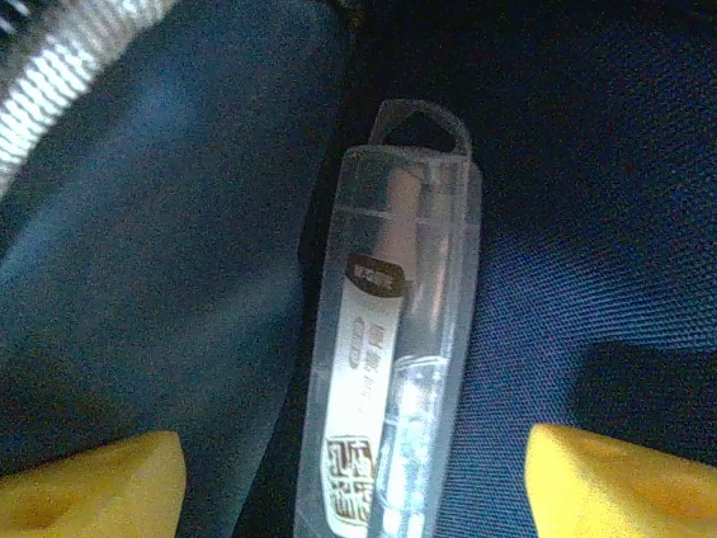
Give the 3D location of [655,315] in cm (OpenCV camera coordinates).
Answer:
(5.8, 0.9, 9.9)

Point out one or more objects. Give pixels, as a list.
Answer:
- packet (400,340)

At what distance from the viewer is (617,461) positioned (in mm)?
75

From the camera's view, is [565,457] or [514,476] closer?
[565,457]

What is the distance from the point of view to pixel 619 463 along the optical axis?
0.074 metres

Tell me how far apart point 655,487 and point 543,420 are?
0.141 feet

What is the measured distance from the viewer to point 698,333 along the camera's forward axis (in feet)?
0.310

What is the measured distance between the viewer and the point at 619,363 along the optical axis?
104 millimetres

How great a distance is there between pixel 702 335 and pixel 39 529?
11.0 cm

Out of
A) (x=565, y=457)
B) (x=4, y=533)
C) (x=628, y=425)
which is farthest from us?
(x=628, y=425)

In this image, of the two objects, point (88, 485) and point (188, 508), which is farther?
point (188, 508)

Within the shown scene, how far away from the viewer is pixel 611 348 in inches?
4.13

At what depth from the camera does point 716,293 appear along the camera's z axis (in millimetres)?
93

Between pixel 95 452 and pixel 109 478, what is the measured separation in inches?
0.42

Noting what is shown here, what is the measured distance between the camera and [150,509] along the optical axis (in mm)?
77

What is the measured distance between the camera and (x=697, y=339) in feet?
0.310

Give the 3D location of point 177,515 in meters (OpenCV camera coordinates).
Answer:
(-0.033, 0.045, 0.089)
